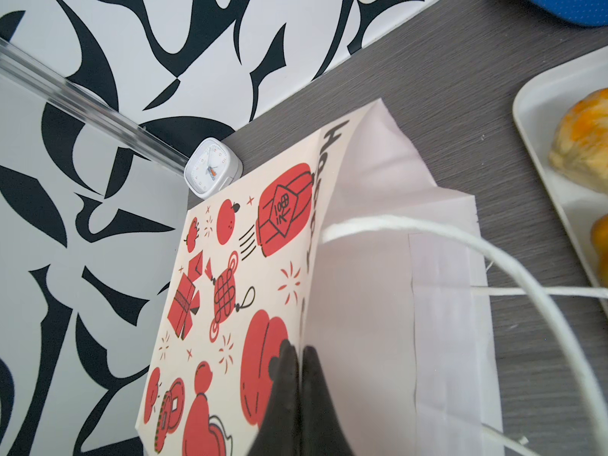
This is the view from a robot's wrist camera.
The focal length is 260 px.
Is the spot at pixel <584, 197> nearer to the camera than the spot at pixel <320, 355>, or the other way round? spot at pixel <320, 355>
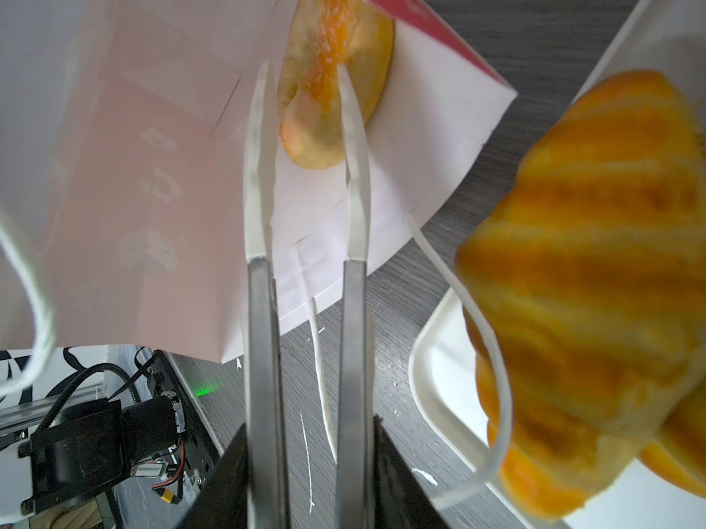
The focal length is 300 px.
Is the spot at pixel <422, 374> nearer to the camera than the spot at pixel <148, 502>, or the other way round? spot at pixel <422, 374>
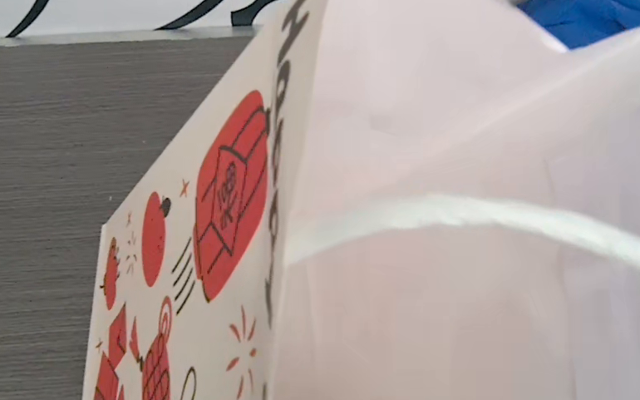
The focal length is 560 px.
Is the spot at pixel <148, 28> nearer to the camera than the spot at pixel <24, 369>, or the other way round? spot at pixel <24, 369>
